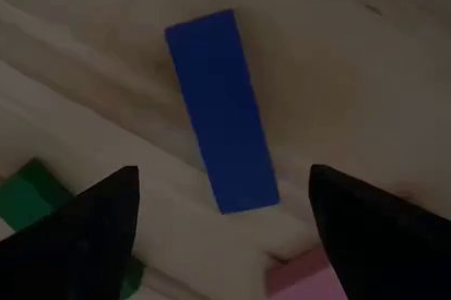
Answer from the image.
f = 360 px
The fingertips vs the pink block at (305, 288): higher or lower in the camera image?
higher
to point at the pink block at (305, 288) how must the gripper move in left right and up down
3.7 cm to the right and 6.2 cm down
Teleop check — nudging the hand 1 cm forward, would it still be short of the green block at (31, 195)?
yes
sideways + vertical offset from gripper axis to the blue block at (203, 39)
0.7 cm to the left and 4.0 cm up
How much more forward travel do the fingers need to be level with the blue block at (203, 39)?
2.0 cm
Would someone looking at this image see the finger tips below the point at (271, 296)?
no
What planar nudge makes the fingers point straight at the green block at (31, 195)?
7.5 cm to the left and 2.2 cm down
